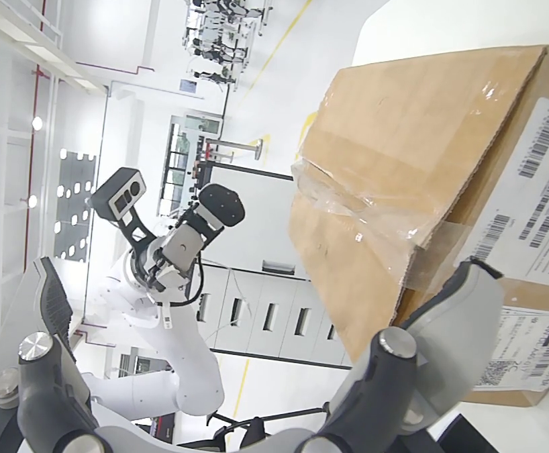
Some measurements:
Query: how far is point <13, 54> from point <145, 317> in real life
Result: 245.5 inches.
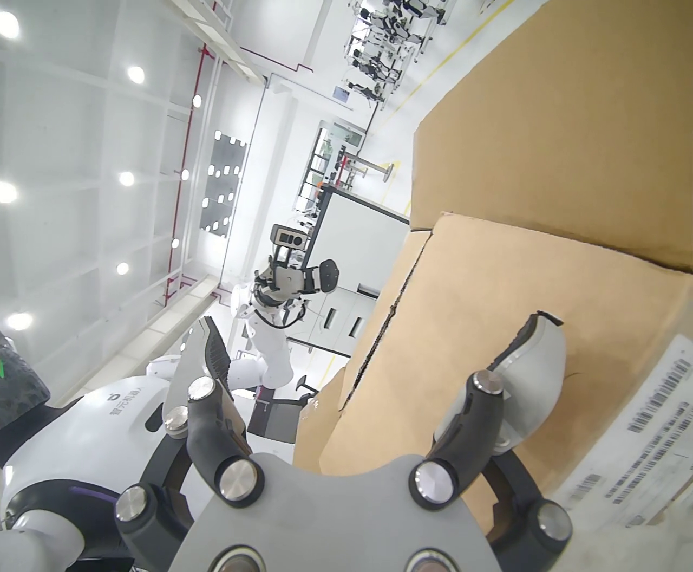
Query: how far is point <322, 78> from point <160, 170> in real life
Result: 138.2 inches.
